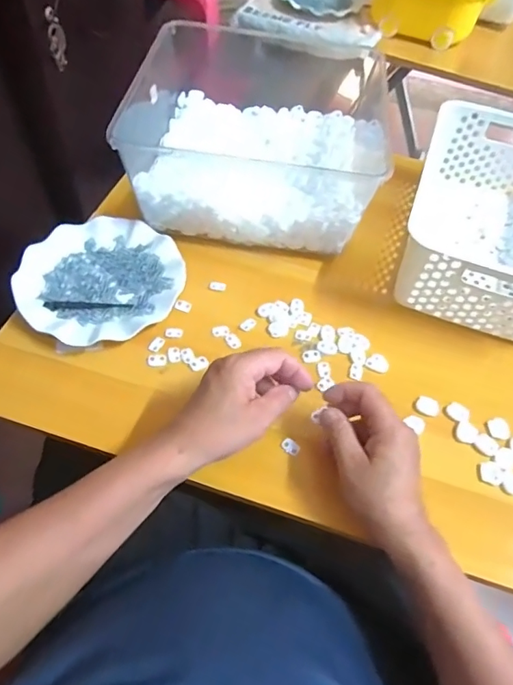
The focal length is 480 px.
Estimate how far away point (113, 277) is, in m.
0.55
